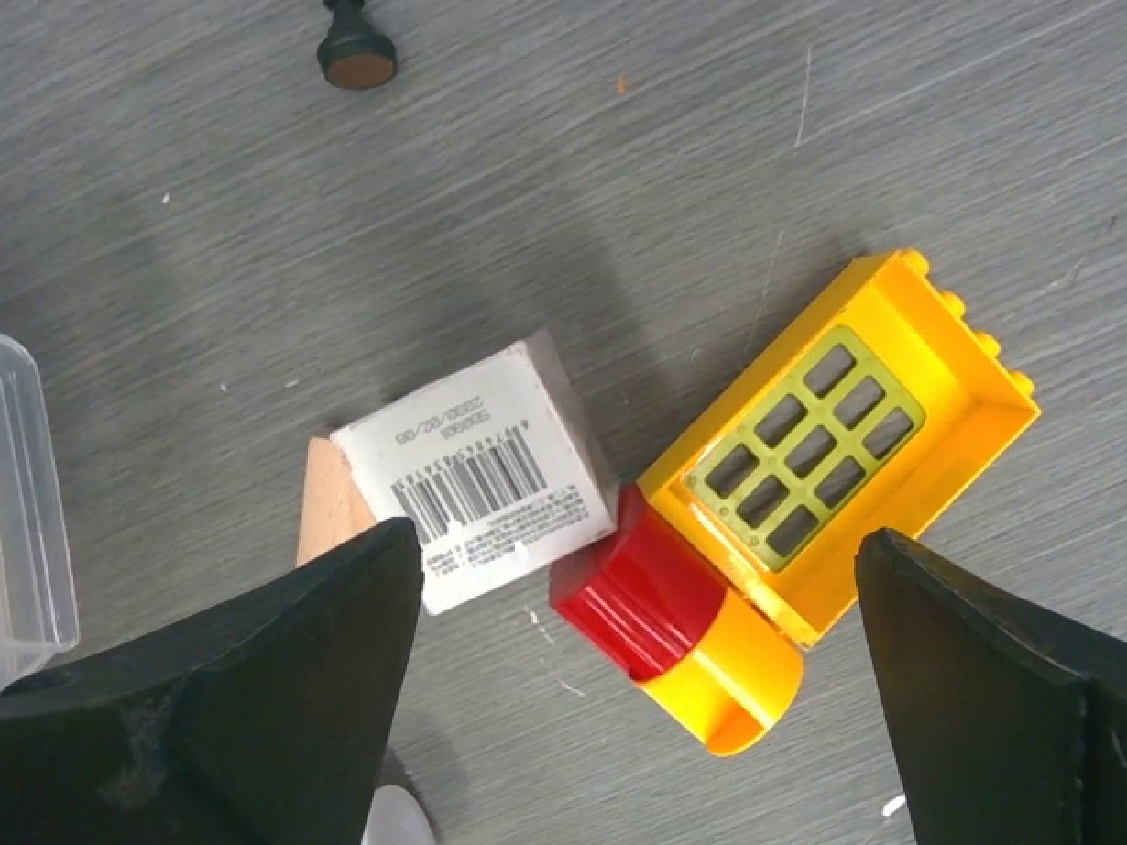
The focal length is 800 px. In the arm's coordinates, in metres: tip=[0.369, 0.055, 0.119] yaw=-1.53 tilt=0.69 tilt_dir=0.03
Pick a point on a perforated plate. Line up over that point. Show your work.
Perforated plate: pixel (794, 459)
Where the gripper would land: (639, 446)
Gap right in the picture ~ 0.050 m
Gap up in the picture ~ -0.004 m
Picture right, in the arm's axes = (cos(yaw), sin(yaw)) = (cos(-1.53), sin(-1.53)) = (0.041, -0.999)
Picture up, in the arm's axes = (-sin(yaw), cos(yaw)) = (0.999, 0.041)
Move = gap right * picture right + gap up * picture up = 0.050 * (0.041, -0.999) + (-0.004) * (0.999, 0.041) = (-0.002, -0.050) m
New position = tip + move = (0.369, 0.055) + (-0.002, -0.050) = (0.367, 0.005) m
Distance to move = sqrt((-0.002)**2 + (-0.050)**2) = 0.050 m
Lined up already (within 0.02 m)? 0.050 >= 0.02, so no
